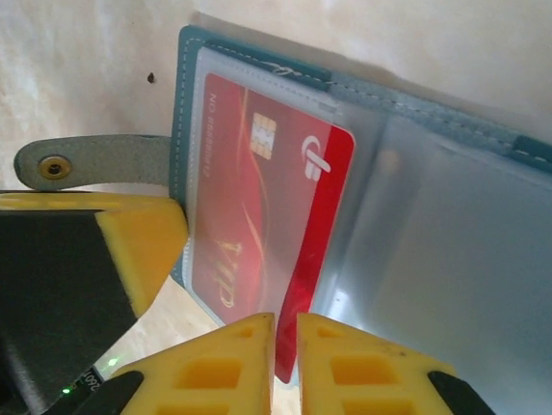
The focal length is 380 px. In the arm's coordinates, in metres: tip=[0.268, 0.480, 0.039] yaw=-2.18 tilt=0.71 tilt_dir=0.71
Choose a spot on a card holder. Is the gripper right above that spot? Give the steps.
Card holder: at (456, 260)
Going straight down, the gripper lands at: (318, 306)
Error right in the picture ≈ 0.032 m
Error up in the picture ≈ 0.021 m
Picture right, in the arm's axes = (cos(yaw), sin(yaw)) = (cos(-2.18), sin(-2.18)) = (-0.572, -0.820)
Picture up, in the arm's axes = (-sin(yaw), cos(yaw)) = (0.820, -0.572)
Move = error right × picture right + error up × picture up = 0.032 × (-0.572, -0.820) + 0.021 × (0.820, -0.572) = (-0.001, -0.038) m
Goal = tip + move = (0.268, 0.480) + (-0.001, -0.038) = (0.267, 0.442) m
Distance to move = √((-0.001)² + (-0.038)²) = 0.038 m
Lined up (within 0.02 m)? 0.038 ≥ 0.02, so no
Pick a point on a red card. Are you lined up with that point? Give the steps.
Red card: at (275, 163)
Going straight down, the gripper lands at: (318, 306)
Error right in the picture ≈ -0.015 m
Error up in the picture ≈ 0.037 m
Picture right, in the arm's axes = (cos(yaw), sin(yaw)) = (cos(-2.18), sin(-2.18)) = (-0.572, -0.820)
Picture up, in the arm's axes = (-sin(yaw), cos(yaw)) = (0.820, -0.572)
Move = error right × picture right + error up × picture up = -0.015 × (-0.572, -0.820) + 0.037 × (0.820, -0.572) = (0.039, -0.009) m
Goal = tip + move = (0.268, 0.480) + (0.039, -0.009) = (0.307, 0.471) m
Distance to move = √(0.039² + (-0.009)²) = 0.040 m
Lined up (within 0.02 m)? 0.040 ≥ 0.02, so no
